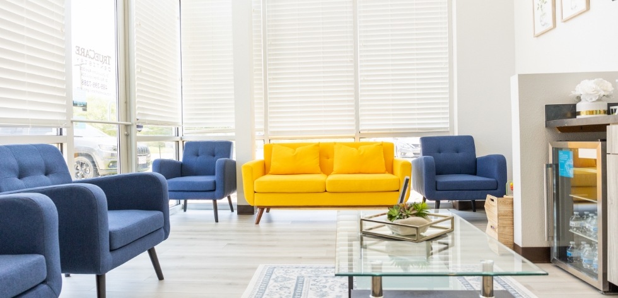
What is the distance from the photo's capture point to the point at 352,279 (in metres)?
2.08

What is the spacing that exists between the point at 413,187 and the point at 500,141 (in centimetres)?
126

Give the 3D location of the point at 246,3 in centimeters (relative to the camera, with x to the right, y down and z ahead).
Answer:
(-75, -177, 514)

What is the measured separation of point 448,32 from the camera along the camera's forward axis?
5.33 metres

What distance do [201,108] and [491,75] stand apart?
12.2ft

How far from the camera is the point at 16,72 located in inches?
115

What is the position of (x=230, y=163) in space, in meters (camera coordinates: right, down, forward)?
(-0.91, 0.17, 4.92)

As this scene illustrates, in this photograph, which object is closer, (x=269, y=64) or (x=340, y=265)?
(x=340, y=265)

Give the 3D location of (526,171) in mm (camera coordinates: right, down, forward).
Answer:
(1531, 157, 2977)

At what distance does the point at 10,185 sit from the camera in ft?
7.38

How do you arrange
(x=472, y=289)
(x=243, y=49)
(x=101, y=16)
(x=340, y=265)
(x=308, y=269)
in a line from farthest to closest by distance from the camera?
1. (x=243, y=49)
2. (x=101, y=16)
3. (x=308, y=269)
4. (x=472, y=289)
5. (x=340, y=265)

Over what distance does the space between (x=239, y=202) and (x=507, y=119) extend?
3404 millimetres

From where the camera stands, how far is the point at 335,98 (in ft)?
18.1

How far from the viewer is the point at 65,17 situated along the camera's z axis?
3.47 m

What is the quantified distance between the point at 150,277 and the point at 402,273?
1.92 metres

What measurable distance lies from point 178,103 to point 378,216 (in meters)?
4.00

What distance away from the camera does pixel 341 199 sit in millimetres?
4328

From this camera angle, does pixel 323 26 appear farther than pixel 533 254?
Yes

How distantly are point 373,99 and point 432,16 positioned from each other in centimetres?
127

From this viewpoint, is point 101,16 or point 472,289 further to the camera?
point 101,16

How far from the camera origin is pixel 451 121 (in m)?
5.37

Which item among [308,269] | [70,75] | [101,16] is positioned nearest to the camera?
[308,269]

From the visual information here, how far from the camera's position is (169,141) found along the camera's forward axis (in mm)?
5535
